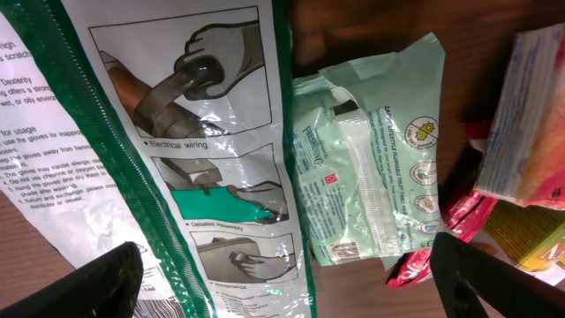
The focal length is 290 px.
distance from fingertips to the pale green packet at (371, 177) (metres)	0.059
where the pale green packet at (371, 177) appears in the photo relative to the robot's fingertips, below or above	above
